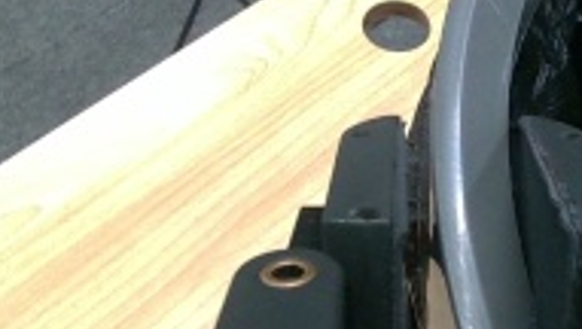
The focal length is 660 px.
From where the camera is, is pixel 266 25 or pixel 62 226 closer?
pixel 62 226

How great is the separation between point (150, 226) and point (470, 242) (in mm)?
338

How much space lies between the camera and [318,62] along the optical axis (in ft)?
1.526

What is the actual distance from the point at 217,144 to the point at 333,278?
0.364m

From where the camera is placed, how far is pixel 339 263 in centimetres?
8.1

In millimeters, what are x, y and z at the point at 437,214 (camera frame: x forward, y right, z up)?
(90, 20, -7)

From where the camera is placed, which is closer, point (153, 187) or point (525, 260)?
point (525, 260)

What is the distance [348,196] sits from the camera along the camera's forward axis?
8.6cm

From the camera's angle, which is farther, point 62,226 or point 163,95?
point 163,95

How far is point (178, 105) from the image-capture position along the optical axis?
453 mm

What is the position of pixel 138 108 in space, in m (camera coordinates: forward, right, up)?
(0.454, -0.095, 0.036)

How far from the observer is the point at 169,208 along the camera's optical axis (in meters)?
0.413

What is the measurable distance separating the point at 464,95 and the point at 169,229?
1.069ft

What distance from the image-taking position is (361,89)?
0.450 metres

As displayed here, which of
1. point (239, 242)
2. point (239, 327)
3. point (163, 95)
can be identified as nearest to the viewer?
point (239, 327)

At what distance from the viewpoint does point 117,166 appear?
43.2 centimetres

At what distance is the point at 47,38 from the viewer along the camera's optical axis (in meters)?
1.355

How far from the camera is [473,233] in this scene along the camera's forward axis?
88 mm

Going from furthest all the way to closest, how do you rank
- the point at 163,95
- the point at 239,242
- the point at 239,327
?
the point at 163,95
the point at 239,242
the point at 239,327

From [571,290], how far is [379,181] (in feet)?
0.096

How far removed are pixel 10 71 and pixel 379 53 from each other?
1.019m

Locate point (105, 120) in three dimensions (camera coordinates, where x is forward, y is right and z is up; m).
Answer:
(0.451, -0.115, 0.028)
